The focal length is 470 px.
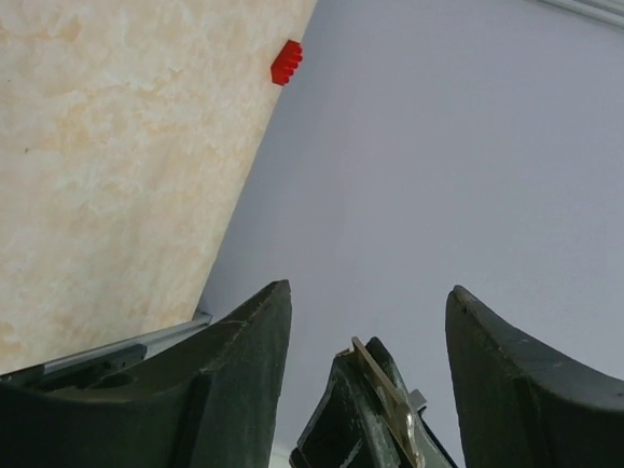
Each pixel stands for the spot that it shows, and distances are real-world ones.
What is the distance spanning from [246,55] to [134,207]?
0.817 feet

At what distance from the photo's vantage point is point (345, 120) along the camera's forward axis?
2.666 ft

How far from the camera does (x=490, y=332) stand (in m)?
0.097

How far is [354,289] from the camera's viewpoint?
0.793 meters

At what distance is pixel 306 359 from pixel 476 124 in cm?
49.5

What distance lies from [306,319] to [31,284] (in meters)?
0.467

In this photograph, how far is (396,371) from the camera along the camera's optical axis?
0.171 metres

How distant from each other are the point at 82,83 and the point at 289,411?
0.613 metres

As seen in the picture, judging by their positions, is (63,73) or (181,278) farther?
(181,278)

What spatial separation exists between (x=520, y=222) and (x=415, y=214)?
174 millimetres

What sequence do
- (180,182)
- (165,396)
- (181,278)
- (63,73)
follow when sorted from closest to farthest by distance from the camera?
(165,396) → (63,73) → (180,182) → (181,278)

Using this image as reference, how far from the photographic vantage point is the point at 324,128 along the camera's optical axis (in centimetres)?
81.9

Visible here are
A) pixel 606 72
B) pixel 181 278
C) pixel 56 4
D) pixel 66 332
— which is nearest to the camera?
pixel 56 4

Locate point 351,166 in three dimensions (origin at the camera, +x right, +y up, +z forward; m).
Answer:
(0.070, 0.116, 0.806)

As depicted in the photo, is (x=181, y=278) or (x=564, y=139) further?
(x=564, y=139)

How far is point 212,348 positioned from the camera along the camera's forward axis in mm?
94

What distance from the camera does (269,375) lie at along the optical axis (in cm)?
12.4

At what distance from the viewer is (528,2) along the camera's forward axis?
2.493 feet

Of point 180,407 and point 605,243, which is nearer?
point 180,407

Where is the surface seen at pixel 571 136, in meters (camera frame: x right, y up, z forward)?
(0.433, 0.163, 0.733)

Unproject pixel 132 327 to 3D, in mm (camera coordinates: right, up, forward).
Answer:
(-219, -115, 598)

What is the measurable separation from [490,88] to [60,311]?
2.283ft

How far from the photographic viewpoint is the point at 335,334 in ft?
2.608
